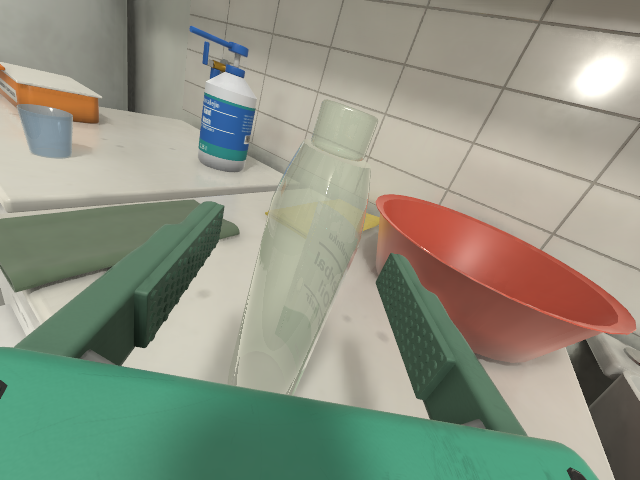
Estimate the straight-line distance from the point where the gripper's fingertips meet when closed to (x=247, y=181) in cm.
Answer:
51.1

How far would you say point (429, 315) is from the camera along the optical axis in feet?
0.34

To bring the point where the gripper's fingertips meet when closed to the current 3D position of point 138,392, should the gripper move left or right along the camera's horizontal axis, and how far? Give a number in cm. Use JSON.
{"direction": "left", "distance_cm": 1.9}

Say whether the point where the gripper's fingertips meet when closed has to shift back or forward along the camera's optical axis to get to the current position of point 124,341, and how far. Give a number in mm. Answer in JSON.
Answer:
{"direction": "back", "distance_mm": 74}

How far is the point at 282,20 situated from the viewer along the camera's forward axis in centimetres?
70.0

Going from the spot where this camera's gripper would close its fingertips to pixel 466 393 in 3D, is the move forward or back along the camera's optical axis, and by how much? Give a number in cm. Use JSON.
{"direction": "back", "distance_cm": 6.7}

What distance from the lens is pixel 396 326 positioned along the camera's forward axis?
0.12 m

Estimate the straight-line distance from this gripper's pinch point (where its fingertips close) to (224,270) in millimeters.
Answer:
197

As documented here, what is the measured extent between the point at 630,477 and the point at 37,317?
60.6 centimetres

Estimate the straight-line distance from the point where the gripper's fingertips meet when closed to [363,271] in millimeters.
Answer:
280

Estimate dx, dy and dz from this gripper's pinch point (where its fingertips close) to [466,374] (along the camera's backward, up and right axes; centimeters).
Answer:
(6.5, -3.8, 5.2)

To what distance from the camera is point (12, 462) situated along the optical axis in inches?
1.13

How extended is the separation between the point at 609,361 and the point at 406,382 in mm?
397

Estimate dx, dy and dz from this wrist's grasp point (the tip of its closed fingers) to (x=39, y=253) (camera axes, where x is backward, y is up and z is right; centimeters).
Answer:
(-9.0, -0.9, -24.3)

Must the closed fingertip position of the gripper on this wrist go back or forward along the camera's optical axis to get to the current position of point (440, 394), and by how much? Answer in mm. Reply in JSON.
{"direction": "back", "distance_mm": 58}

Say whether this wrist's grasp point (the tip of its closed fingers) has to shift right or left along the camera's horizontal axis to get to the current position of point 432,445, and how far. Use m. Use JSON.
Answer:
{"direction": "right", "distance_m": 0.027}

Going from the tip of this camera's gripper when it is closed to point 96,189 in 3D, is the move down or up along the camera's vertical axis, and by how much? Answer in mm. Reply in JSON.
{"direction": "up", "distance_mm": 75}

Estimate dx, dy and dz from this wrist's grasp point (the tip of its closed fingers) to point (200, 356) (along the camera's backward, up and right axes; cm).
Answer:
(-6.3, -9.0, -8.7)

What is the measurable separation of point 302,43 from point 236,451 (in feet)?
2.76

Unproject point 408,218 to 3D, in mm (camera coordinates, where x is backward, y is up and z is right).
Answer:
(-499, 41, 168)
